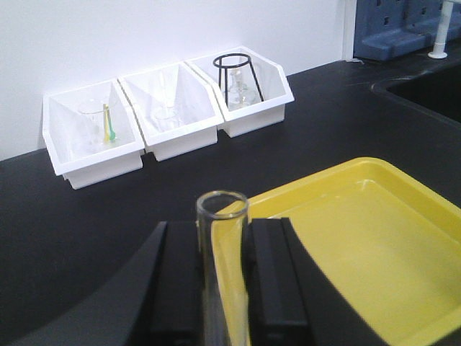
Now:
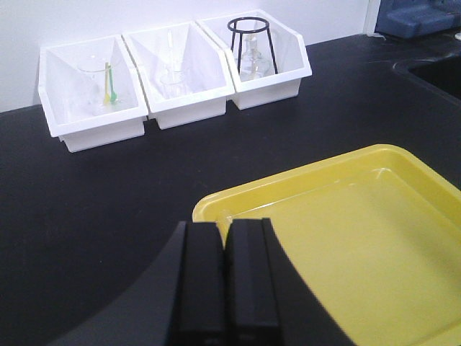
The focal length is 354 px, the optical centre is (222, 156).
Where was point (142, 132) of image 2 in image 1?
[141, 166]
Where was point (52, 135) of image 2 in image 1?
[57, 173]
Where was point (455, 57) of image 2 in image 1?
[430, 73]
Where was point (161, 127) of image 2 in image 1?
[158, 159]
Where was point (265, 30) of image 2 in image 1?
[247, 64]
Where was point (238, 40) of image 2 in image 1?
[224, 74]
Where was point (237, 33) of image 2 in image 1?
[222, 69]
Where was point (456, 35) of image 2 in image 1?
[429, 54]
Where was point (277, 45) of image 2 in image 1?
[261, 76]
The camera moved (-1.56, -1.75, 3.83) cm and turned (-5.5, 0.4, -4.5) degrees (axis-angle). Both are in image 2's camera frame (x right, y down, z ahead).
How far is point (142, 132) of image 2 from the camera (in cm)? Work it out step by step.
In image 1: (141, 166)
Lens distortion: small
With the camera's turn undone = (141, 166) rotated by (5.5, -0.4, 4.5) degrees = (139, 125)
Parallax in y = 125 - 132 = -7 px, too small to triangulate
Estimated depth ≈ 64.0 cm
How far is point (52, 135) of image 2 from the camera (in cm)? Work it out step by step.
In image 1: (57, 173)
Lens distortion: small
With the camera's turn undone = (57, 173) rotated by (5.5, -0.4, 4.5) degrees = (54, 126)
Parallax in y = 126 - 135 = -9 px, too small to triangulate
Estimated depth ≈ 55.8 cm
